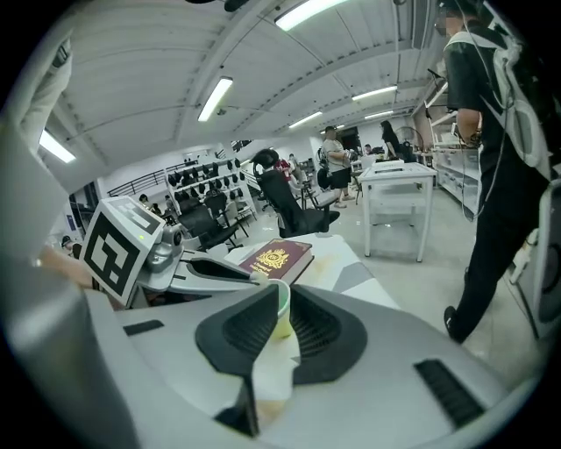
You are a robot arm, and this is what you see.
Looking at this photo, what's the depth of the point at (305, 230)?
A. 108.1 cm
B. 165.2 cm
A
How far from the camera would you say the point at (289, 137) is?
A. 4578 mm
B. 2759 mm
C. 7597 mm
A
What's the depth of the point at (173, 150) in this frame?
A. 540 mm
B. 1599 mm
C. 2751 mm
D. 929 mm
C
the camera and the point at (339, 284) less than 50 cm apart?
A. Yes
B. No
A
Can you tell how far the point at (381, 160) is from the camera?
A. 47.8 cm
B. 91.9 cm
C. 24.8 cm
B
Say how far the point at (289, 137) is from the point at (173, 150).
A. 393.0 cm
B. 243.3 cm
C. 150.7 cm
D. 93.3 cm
A
